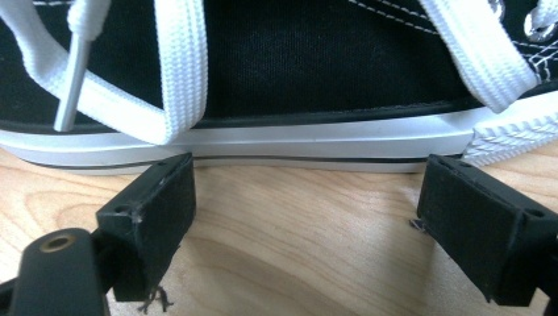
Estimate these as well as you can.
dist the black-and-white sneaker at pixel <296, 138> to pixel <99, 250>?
approx. 2.3in
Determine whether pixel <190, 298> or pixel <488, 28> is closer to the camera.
pixel <488, 28>
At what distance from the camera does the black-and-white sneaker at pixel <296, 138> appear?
approx. 3.5in
